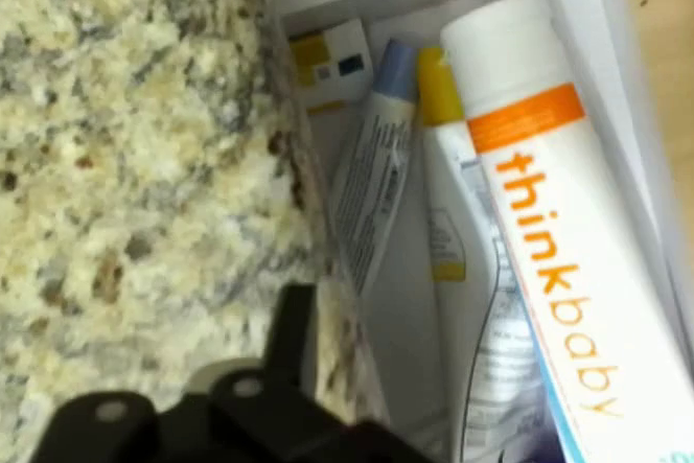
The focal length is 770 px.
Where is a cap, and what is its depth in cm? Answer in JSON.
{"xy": [443, 110], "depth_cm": 27.2}
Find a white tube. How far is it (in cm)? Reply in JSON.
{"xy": [670, 452], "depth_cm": 23.7}
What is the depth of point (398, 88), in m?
0.278
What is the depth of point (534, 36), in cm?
23.6
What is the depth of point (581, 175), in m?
0.236
